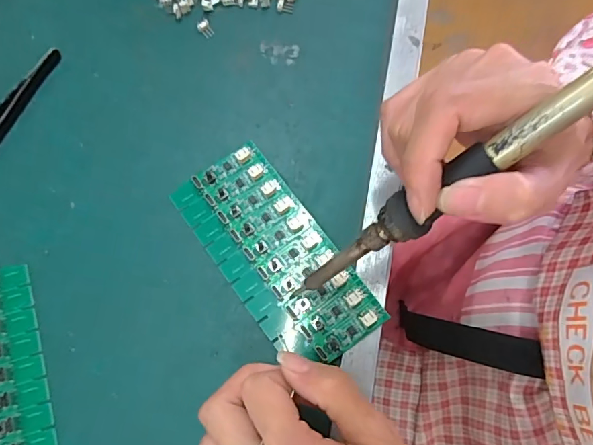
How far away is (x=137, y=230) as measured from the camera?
272mm

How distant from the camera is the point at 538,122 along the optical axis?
175mm

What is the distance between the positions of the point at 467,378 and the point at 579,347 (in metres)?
0.125

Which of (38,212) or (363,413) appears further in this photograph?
(38,212)

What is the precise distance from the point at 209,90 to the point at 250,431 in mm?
214

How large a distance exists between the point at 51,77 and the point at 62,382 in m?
0.200

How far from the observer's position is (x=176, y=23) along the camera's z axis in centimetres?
31.8

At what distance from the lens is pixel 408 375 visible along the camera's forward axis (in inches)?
15.28

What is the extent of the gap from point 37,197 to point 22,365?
102 millimetres

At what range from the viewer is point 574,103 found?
170 mm

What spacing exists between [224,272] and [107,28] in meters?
0.192

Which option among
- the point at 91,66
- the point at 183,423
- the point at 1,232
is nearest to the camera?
the point at 183,423

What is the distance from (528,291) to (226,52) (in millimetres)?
268

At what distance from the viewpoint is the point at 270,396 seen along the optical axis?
191 millimetres

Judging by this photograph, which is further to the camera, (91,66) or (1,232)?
(91,66)

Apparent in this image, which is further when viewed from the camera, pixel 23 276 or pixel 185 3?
pixel 185 3

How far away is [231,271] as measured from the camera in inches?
10.43

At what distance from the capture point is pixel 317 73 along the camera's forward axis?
1.008 feet

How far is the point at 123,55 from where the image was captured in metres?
0.309

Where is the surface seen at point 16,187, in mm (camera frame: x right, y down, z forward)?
(-176, -21, 279)

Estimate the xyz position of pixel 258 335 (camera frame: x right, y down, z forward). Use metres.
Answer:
(-0.022, 0.065, 0.252)

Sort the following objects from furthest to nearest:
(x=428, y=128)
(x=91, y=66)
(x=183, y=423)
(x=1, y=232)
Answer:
(x=91, y=66) → (x=1, y=232) → (x=183, y=423) → (x=428, y=128)

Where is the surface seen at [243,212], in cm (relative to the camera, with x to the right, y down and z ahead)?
(-3.3, -0.5, 27.5)
